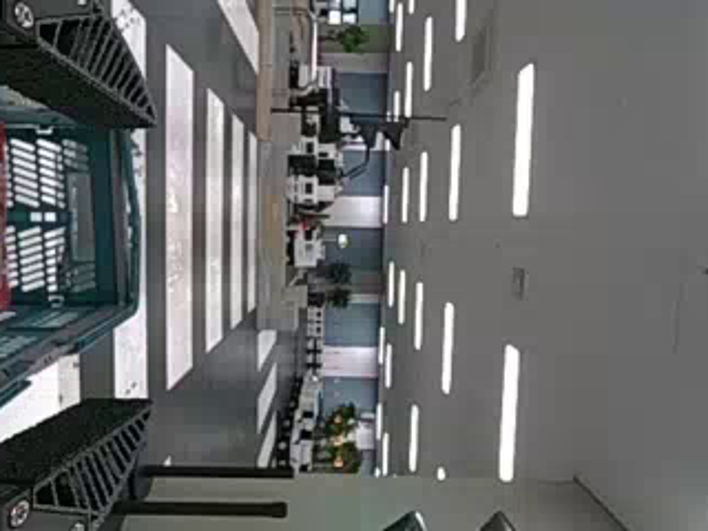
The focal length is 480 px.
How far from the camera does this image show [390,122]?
6.284m

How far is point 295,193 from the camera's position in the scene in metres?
9.060

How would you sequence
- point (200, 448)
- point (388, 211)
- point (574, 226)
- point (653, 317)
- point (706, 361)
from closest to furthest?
point (706, 361) < point (653, 317) < point (574, 226) < point (200, 448) < point (388, 211)

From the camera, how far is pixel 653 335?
2432mm

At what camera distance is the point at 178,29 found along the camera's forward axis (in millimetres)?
3134

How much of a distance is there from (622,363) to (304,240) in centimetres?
710.1

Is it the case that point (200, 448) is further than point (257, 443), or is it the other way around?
point (257, 443)

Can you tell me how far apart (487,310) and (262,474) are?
10.116 ft

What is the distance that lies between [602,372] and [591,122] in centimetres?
156.0

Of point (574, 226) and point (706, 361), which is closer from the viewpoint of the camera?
point (706, 361)

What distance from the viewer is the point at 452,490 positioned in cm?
297.0

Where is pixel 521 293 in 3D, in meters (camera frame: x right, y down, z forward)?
(1.429, 0.237, 4.179)

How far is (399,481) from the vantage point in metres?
3.047

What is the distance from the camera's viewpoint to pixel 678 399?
2261 mm

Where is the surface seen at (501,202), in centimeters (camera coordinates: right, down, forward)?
(142.2, -61.4, 471.3)

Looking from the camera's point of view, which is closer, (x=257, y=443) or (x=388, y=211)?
(x=257, y=443)

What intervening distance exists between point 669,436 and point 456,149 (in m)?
4.743

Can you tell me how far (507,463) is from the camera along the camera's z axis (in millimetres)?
4285

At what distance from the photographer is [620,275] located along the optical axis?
273.8cm

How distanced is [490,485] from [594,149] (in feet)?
7.253

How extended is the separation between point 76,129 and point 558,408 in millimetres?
3608

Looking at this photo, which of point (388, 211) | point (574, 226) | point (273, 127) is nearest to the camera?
point (574, 226)

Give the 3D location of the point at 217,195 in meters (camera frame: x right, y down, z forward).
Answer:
(-1.231, -0.631, 4.284)
